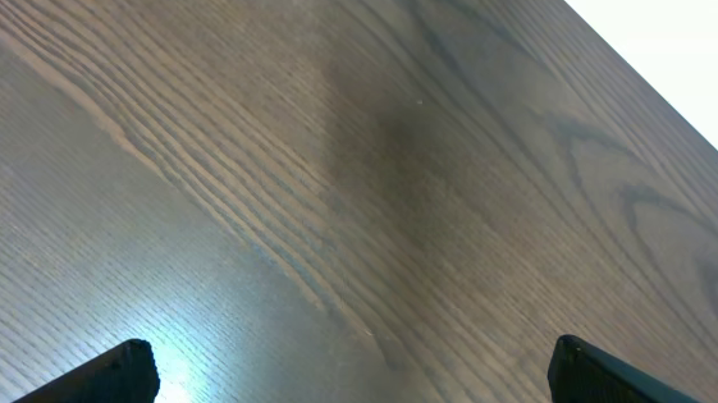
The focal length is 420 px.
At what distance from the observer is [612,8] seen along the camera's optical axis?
37.9 cm

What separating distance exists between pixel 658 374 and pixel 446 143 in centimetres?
28.5

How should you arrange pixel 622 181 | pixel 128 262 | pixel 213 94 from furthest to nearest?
1. pixel 622 181
2. pixel 213 94
3. pixel 128 262

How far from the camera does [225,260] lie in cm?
31.2

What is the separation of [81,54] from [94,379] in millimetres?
319

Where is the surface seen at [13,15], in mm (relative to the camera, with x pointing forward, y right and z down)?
(299, -257, -138)

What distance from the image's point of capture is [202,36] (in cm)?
32.6

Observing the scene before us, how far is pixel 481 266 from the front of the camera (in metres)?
0.35

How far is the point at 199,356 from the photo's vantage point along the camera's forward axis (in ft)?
0.99

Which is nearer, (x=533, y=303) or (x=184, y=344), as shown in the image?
(x=184, y=344)

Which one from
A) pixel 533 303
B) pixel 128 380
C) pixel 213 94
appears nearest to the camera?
pixel 128 380

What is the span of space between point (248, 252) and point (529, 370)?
0.26 metres

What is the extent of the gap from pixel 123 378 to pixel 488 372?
32.6cm

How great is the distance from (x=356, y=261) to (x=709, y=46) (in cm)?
33.5

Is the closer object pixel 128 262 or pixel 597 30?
pixel 128 262

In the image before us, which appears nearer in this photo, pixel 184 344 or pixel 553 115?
pixel 184 344

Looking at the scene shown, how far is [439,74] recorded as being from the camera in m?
0.36

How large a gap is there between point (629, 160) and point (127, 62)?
0.44 metres

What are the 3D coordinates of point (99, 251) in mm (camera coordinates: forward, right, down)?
(295, -191, 37)

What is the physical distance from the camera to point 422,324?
33.9 cm

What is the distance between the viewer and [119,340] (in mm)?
292

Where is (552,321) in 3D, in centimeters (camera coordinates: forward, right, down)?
(36.2, 16.7, 10.4)

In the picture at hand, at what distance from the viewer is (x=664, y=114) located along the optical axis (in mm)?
405
